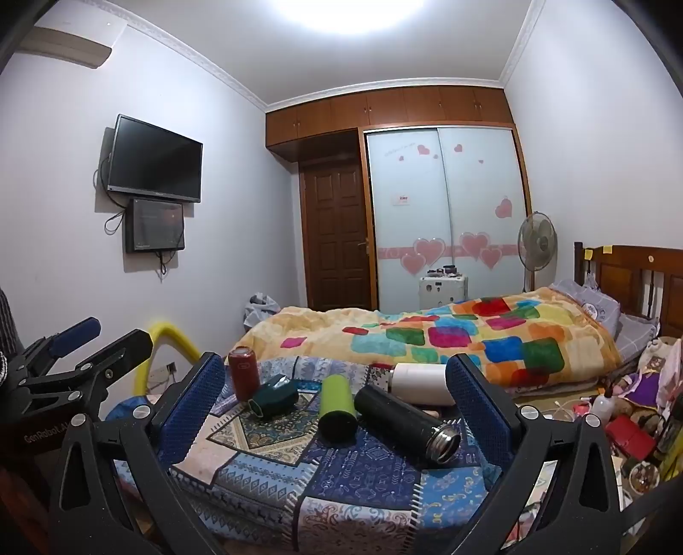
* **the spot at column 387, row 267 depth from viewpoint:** 93 inches
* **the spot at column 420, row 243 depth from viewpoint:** 88 inches
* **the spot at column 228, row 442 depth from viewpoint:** 15 inches
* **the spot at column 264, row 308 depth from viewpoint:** 83 inches
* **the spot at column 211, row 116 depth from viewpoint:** 64 inches
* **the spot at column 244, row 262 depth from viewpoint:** 86 inches
